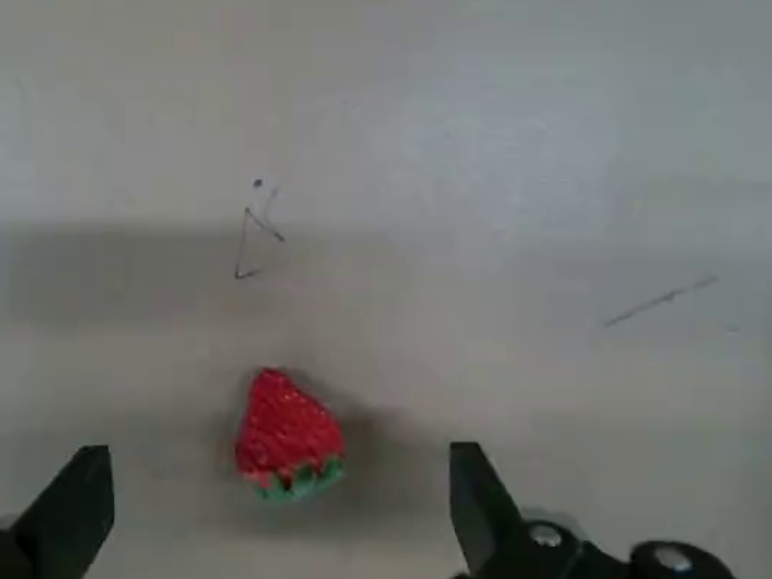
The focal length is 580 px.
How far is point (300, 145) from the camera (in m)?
0.177
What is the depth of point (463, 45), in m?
0.175
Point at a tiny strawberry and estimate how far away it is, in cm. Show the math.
Position in the image: (286, 436)
Opposite edges: (246, 403), (327, 485)
Size in pixels = sqrt((327 - 246)^2 + (485 - 403)^2) = 115 px
Real size ≈ 3.3 cm
Depth = focal length * real size / size in pixels = 580 * 3.3 / 115 = 16.6 cm
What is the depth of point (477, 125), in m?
0.177
